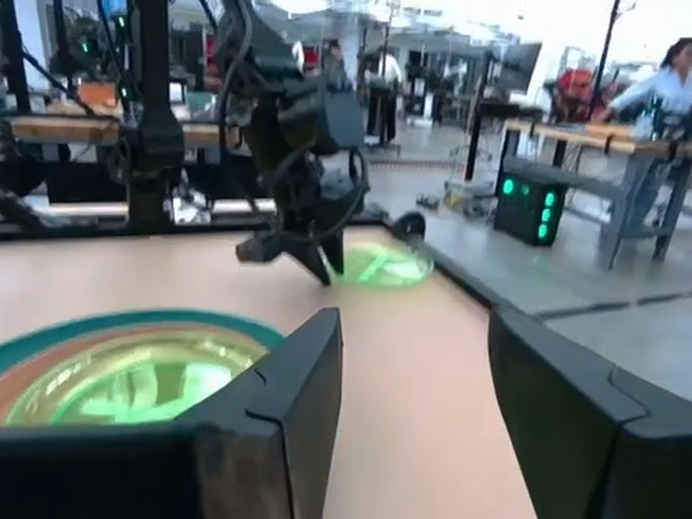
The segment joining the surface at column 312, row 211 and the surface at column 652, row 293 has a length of 2.99 meters.
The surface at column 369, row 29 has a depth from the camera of 5.10 meters.
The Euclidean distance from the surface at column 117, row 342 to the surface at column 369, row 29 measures 5.43 meters.
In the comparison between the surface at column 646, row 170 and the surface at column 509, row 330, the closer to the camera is the surface at column 509, row 330.
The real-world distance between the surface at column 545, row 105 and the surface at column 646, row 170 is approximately 0.93 meters.
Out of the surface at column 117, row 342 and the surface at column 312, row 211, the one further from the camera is the surface at column 312, row 211.
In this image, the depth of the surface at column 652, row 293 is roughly 2.77 meters.
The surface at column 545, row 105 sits 3.58 meters from the camera.
